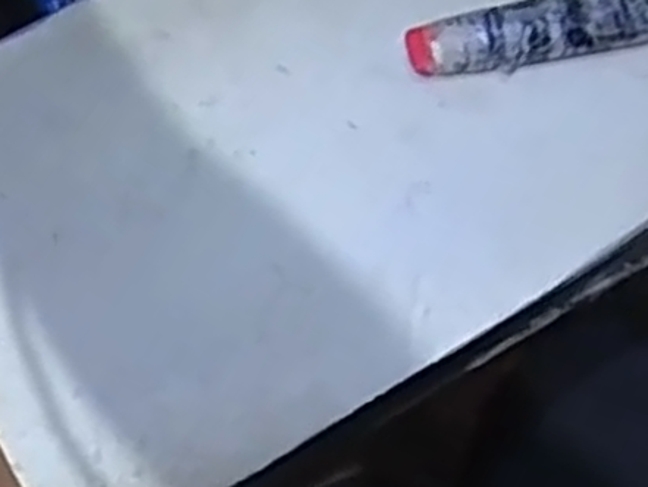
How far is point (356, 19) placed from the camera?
50.1 cm

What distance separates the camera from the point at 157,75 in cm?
47.5

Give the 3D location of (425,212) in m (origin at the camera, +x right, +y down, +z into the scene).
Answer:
(0.043, -0.014, 0.466)

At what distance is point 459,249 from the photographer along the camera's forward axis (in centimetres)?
46.2

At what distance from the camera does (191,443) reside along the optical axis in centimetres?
42.1

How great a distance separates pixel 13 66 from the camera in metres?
0.464

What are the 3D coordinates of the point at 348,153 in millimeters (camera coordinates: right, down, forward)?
(10, -40, 473)

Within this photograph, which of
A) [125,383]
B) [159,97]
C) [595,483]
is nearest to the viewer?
[125,383]

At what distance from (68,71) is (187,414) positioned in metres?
0.163

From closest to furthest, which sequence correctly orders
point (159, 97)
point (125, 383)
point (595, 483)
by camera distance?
point (125, 383) < point (159, 97) < point (595, 483)

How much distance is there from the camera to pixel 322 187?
18.25 inches

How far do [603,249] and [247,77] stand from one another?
0.172 meters

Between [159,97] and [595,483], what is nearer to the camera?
[159,97]

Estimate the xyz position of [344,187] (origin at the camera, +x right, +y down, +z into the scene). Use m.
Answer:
(0.008, -0.025, 0.466)

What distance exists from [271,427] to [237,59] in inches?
6.67

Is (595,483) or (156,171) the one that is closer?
(156,171)

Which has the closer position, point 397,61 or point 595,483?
point 397,61

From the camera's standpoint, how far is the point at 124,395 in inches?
16.80

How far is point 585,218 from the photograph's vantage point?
1.526ft

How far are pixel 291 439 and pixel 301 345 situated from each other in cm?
3.9

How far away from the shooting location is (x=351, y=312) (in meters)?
0.448

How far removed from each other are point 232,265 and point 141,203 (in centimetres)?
4.8

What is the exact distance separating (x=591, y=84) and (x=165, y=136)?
0.191 meters
